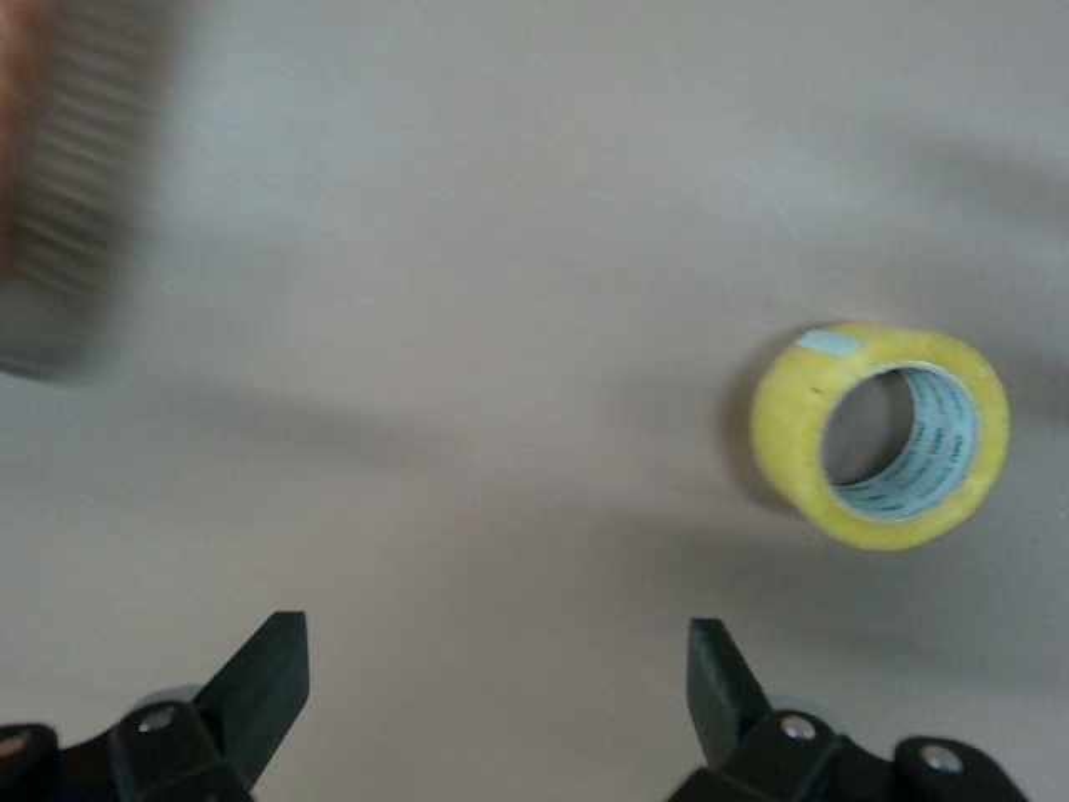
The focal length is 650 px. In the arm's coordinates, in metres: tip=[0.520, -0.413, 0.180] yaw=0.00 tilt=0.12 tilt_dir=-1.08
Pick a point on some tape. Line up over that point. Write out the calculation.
Tape: pixel (932, 485)
Spot straight below the gripper: (501, 456)
Gap right in the image ≈ 0.223 m
Gap up in the image ≈ -0.014 m
Image right, in the arm's axes = (cos(yaw), sin(yaw)) = (cos(0.00), sin(0.00)) = (1.000, 0.000)
Image up, in the arm's axes = (-sin(yaw), cos(yaw)) = (0.000, 1.000)
Move = gap right * image right + gap up * image up = 0.223 * (1.000, 0.000) + (-0.014) * (0.000, 1.000) = (0.223, -0.014) m
New position = tip + move = (0.520, -0.413) + (0.223, -0.014) = (0.743, -0.427) m
Length of the move = sqrt(0.223^2 + (-0.014)^2) = 0.223 m
Lined up before the move (within 0.02 m)? 0.223 >= 0.02, so no
